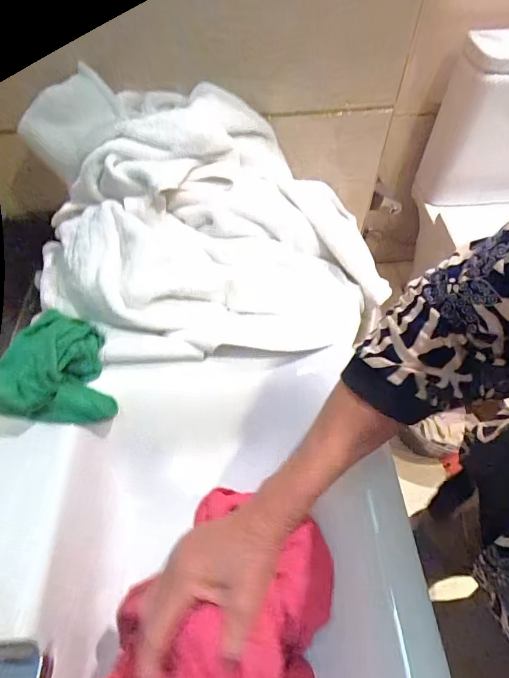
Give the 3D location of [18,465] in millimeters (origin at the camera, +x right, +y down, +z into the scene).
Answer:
(-235, 126, 375)

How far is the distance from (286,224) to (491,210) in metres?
1.01

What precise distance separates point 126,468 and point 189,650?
20.9 centimetres

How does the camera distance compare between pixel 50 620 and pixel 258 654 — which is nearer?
pixel 258 654

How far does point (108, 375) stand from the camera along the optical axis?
1.346ft

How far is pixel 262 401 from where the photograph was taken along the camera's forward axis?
0.42 meters

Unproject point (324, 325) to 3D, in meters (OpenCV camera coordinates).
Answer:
(0.087, -0.017, 0.470)

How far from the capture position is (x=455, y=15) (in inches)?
30.15

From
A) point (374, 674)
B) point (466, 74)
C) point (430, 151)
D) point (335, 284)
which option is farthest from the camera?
point (430, 151)

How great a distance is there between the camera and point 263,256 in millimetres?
444

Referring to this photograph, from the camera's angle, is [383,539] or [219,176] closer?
[383,539]

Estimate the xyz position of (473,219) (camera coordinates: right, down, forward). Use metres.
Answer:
(0.683, -0.374, 1.177)

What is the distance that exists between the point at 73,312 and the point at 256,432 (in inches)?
9.75

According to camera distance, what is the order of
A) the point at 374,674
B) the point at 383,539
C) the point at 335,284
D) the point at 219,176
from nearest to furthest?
the point at 374,674
the point at 383,539
the point at 219,176
the point at 335,284

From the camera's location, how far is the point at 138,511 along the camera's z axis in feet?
1.36

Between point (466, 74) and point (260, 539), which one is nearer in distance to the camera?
point (260, 539)

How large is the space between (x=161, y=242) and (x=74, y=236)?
100 millimetres

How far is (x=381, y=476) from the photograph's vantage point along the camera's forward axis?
38.9 centimetres

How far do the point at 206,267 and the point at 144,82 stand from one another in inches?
11.91

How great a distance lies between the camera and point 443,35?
2.659 feet

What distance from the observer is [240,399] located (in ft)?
1.38

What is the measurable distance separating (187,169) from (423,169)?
45.81 inches

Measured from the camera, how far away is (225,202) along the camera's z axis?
0.42 metres
